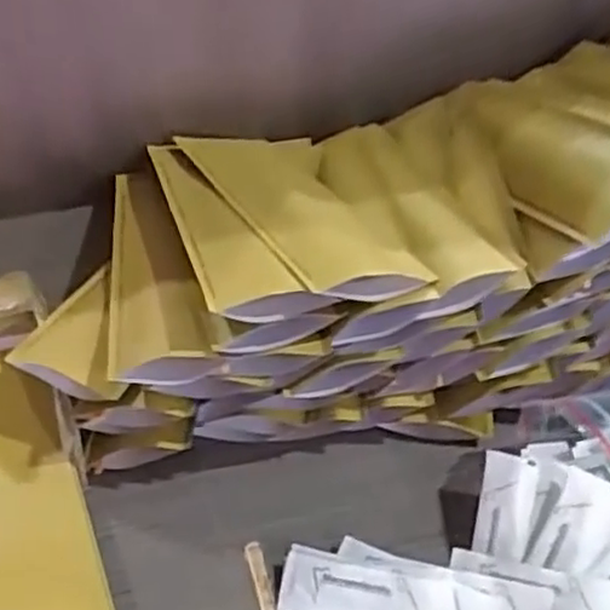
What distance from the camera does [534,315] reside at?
1.528 feet

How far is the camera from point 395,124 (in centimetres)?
65.3

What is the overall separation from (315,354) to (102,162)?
1.024 ft

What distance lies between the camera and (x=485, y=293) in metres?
0.449

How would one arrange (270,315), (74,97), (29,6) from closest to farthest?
(270,315)
(29,6)
(74,97)

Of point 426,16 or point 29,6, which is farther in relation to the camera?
point 426,16

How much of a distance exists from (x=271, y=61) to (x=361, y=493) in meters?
0.351

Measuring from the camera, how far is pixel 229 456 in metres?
0.494

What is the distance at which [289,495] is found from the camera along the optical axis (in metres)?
0.474

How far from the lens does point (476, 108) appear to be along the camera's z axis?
2.042 ft

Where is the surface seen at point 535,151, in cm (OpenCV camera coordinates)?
(15.1, -9.9, 52.7)

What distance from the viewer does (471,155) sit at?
0.572m

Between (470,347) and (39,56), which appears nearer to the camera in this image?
(470,347)

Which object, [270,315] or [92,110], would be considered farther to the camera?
[92,110]

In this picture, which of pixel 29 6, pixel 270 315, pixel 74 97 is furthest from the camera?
pixel 74 97

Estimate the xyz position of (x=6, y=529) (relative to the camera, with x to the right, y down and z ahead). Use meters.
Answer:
(-0.167, 0.126, 0.430)

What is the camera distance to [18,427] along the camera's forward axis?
48.3 cm

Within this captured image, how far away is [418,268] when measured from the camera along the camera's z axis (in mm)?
451

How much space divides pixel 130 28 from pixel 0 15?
8.9 cm

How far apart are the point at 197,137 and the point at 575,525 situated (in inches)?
16.31

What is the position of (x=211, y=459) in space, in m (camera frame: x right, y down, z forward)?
(-0.060, 0.099, 0.493)

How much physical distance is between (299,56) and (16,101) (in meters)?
0.223

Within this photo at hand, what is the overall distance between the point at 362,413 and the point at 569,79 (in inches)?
12.81
